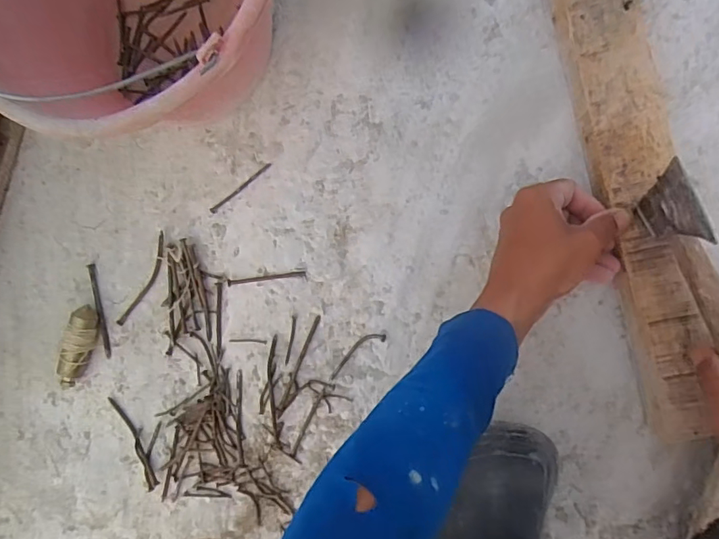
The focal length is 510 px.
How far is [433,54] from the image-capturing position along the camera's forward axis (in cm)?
46.7

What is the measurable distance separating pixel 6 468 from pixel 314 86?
0.497 metres

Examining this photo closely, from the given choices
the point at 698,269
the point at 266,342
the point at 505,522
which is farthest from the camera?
the point at 266,342

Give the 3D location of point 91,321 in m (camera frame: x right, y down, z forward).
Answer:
(-0.264, 0.051, 0.485)

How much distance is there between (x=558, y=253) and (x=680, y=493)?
261 millimetres

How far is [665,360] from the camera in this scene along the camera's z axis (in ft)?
1.362

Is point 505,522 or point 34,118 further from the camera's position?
point 505,522

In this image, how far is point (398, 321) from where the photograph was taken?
1.542 ft

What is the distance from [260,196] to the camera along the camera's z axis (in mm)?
479

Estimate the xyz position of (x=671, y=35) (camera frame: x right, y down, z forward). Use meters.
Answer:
(0.266, -0.200, 0.448)

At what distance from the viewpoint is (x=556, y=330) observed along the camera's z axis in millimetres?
460

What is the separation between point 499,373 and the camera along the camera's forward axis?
0.343 meters

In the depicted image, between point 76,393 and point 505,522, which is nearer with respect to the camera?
point 505,522

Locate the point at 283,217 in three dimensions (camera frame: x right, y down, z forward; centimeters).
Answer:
(-7.3, -4.9, 47.7)

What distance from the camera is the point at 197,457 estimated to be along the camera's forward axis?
48.3 centimetres

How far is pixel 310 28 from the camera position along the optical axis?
473 millimetres

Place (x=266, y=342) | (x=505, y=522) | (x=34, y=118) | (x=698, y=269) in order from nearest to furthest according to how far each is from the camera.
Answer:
(x=34, y=118)
(x=698, y=269)
(x=505, y=522)
(x=266, y=342)

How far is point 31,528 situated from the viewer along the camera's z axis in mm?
498

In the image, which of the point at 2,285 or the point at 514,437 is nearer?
the point at 514,437

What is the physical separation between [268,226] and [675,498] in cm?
42.9

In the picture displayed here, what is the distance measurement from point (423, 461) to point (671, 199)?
233 millimetres

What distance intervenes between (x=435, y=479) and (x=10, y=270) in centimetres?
46.6

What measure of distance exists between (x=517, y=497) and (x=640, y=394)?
0.141 metres
